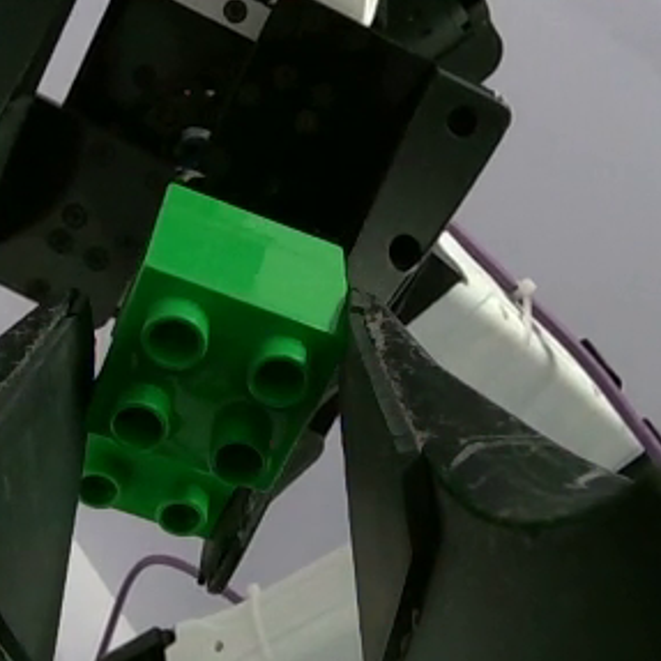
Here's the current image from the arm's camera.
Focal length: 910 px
The width of the green brick at (226,339) is 1.2 inches.
The estimate for the length of the green brick at (226,339) is 2.0 inches.
The real-world distance between the rounded dark green lego at (176,328) and the green brick at (226,339) is approximately 0.3 inches.
